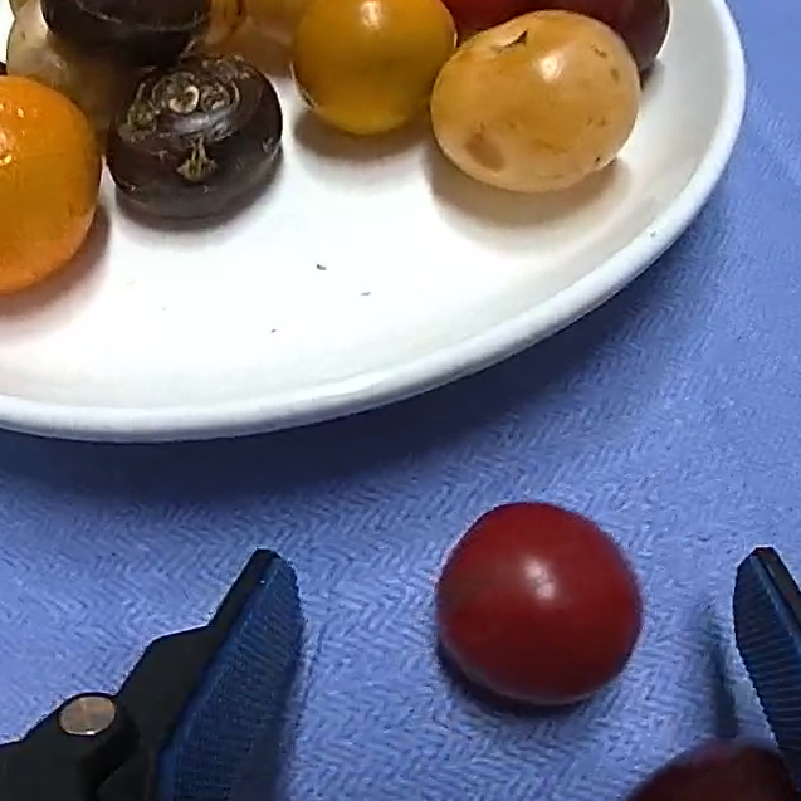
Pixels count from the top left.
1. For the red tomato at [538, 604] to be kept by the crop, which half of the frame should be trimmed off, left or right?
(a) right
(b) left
b
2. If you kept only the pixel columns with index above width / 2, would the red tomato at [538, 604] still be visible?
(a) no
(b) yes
b
